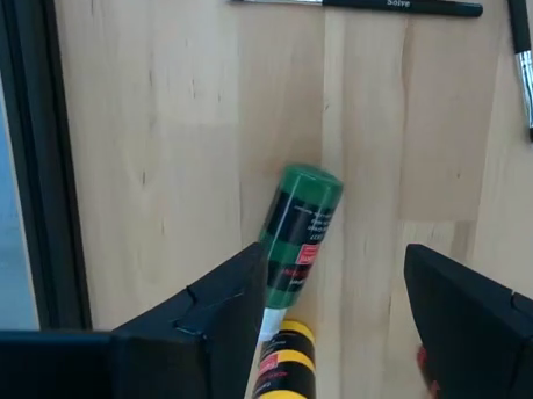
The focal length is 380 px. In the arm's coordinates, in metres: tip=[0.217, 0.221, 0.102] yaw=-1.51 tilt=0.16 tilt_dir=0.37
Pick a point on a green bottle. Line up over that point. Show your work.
Green bottle: pixel (300, 233)
Spot straight below the gripper: (329, 198)
Gap right in the picture ≈ -0.015 m
Gap up in the picture ≈ -0.018 m
Picture right, in the arm's axes = (cos(yaw), sin(yaw)) = (cos(-1.51), sin(-1.51)) = (0.061, -0.998)
Picture up, in the arm's axes = (-sin(yaw), cos(yaw)) = (0.998, 0.061)
Move = gap right · picture right + gap up · picture up = -0.015 · (0.061, -0.998) + (-0.018) · (0.998, 0.061) = (-0.019, 0.014) m
New position = tip + move = (0.217, 0.221) + (-0.019, 0.014) = (0.198, 0.235) m
Length of the move = √((-0.019)² + 0.014²) = 0.024 m
Already lined up (within 0.02 m)? 0.024 ≥ 0.02, so no
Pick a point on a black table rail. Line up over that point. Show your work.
Black table rail: pixel (36, 156)
Spot straight below the gripper: (329, 198)
Gap right in the picture ≈ -0.161 m
Gap up in the picture ≈ 0.022 m
Picture right, in the arm's axes = (cos(yaw), sin(yaw)) = (cos(-1.51), sin(-1.51)) = (0.061, -0.998)
Picture up, in the arm's axes = (-sin(yaw), cos(yaw)) = (0.998, 0.061)
Move = gap right · picture right + gap up · picture up = -0.161 · (0.061, -0.998) + 0.022 · (0.998, 0.061) = (0.012, 0.162) m
New position = tip + move = (0.217, 0.221) + (0.012, 0.162) = (0.229, 0.383) m
Length of the move = √(0.012² + 0.162²) = 0.162 m
Already lined up (within 0.02 m)? 0.162 ≥ 0.02, so no
